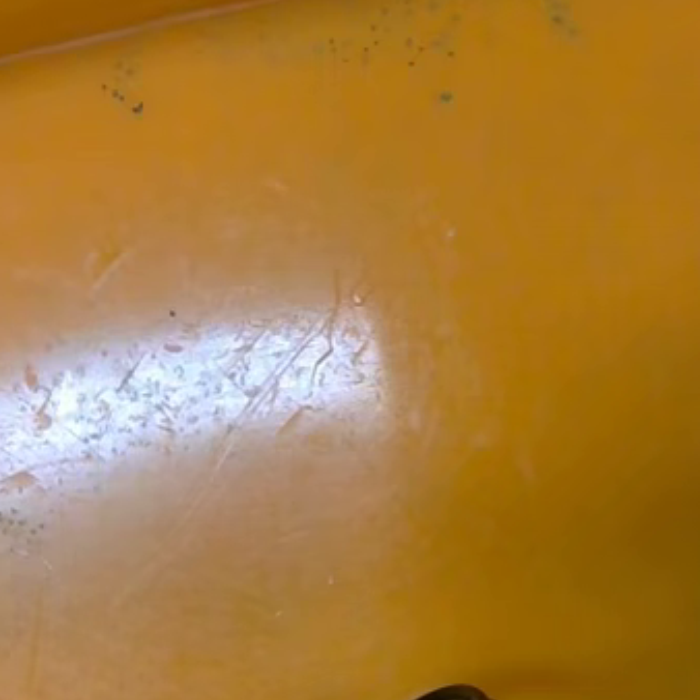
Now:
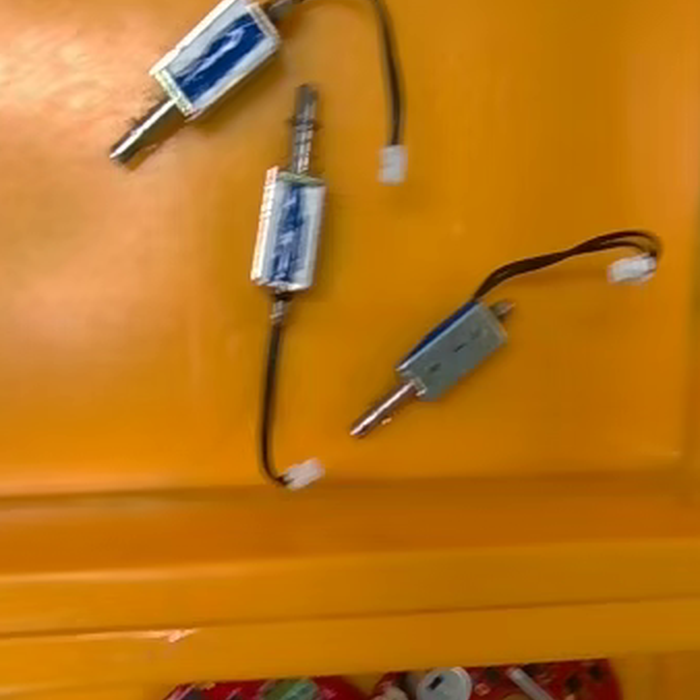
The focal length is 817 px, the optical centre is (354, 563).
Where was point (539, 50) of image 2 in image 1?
out of view
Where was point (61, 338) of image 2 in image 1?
out of view
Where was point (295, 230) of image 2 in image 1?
out of view
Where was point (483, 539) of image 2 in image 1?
out of view
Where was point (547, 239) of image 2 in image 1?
out of view
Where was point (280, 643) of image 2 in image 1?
out of view
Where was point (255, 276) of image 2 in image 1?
out of view
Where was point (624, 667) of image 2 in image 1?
out of view
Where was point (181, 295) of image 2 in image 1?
out of view
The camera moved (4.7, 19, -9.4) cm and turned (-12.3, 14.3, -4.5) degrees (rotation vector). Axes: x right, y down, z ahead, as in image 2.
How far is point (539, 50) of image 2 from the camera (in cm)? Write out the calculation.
Match in image 1: out of view, so can't triangulate
Depth ≈ 22.4 cm
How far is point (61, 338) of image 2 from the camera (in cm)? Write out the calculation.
Match in image 1: out of view, so can't triangulate
Depth ≈ 23.4 cm
